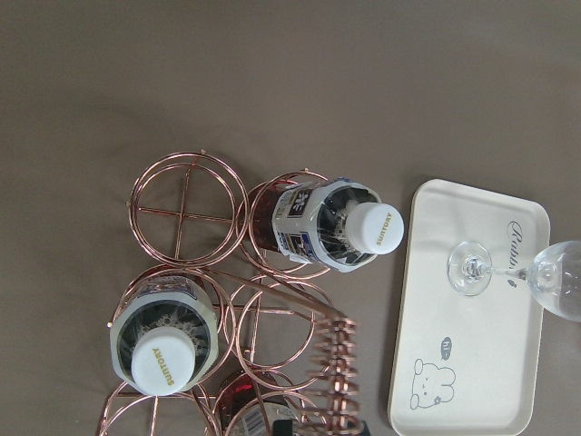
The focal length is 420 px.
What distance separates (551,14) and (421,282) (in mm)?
438

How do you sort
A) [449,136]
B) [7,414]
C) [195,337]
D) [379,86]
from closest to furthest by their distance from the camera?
[195,337] → [7,414] → [379,86] → [449,136]

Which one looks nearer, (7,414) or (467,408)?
(7,414)

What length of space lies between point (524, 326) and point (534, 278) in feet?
0.605

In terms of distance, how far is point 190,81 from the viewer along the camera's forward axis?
424mm

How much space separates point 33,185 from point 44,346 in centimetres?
14.3

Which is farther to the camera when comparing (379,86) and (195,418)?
(379,86)

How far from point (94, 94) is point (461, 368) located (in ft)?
1.694

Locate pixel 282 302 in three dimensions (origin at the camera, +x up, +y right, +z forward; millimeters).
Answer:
(-87, -9, 451)

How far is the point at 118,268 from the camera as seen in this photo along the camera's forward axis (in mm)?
396

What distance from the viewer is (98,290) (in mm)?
390

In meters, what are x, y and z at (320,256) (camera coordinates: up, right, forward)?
(-0.024, 0.019, 0.278)

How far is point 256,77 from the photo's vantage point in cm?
44.8

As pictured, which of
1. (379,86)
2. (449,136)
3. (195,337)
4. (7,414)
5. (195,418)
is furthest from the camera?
(449,136)

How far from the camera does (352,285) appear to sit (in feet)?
1.577

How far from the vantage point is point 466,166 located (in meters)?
0.540

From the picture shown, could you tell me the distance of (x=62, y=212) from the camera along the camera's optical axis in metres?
0.382

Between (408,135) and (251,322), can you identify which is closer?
(251,322)

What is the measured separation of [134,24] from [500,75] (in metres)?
0.460

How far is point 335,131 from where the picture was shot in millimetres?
478

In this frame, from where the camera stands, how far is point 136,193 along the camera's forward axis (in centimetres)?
40.2

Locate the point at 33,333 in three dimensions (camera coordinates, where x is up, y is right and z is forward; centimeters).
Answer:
(-10.0, -22.7, 37.1)

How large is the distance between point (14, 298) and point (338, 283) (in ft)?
1.028
